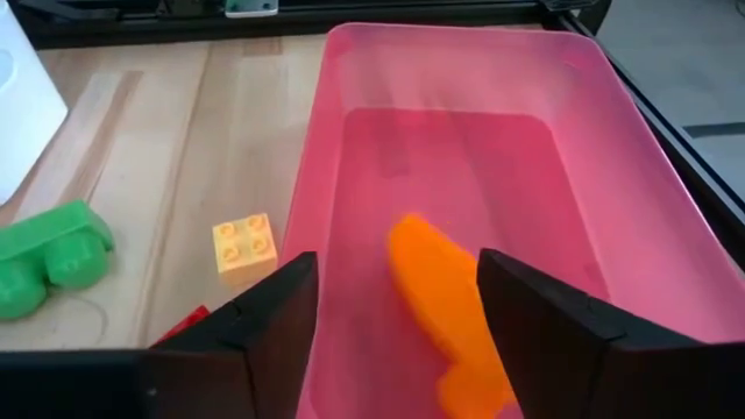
**Estimate the sideways and vertical offset of the pink tray at x=348, y=139 from the gripper's line of sight. Measure in centimetres. Format: JSON Positive means right and down.**
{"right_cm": -3, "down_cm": 0}

**The orange brick at x=448, y=314: how far above or below the gripper axis, as the wrist camera sees it (centimetres)? Format: JSON Use signs: + is down.**
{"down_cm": 5}

**From this vantage point, how far off is the orange brick at x=448, y=314 (centimetres)? Format: JSON**
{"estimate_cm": 17}

